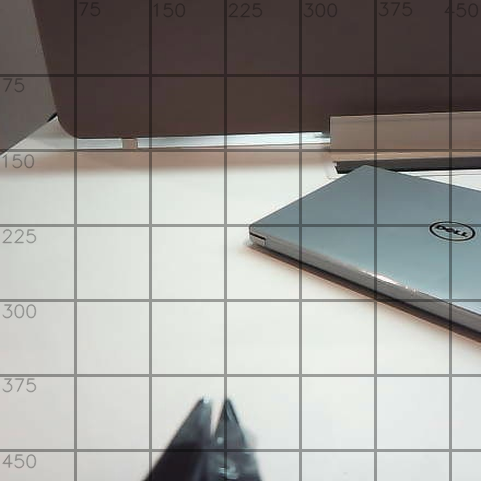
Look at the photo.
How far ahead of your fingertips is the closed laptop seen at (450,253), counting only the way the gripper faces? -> 30.4 centimeters or so.
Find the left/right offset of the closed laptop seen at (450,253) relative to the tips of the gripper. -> About 17.1 centimeters to the right, I think.
